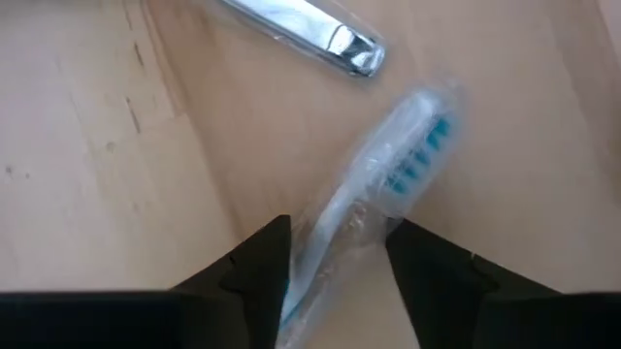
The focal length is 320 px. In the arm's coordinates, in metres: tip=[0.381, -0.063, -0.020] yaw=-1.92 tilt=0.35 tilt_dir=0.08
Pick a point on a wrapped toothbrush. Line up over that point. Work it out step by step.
Wrapped toothbrush: pixel (389, 198)
Where the gripper would land: (342, 232)
Error right in the image: about 0.014 m
Error up in the image: about 0.014 m
Image right, in the arm's axes = (cos(yaw), sin(yaw)) = (cos(-1.92), sin(-1.92)) = (-0.342, -0.940)
Image up, in the arm's axes = (-sin(yaw), cos(yaw)) = (0.940, -0.342)
Move = error right * image right + error up * image up = 0.014 * (-0.342, -0.940) + 0.014 * (0.940, -0.342) = (0.008, -0.018) m
New position = tip + move = (0.381, -0.063) + (0.008, -0.018) = (0.389, -0.081) m
Distance to move = sqrt(0.008^2 + (-0.018)^2) = 0.01970 m
Already lined up (within 0.02 m)? 0.01970 < 0.02, so yes
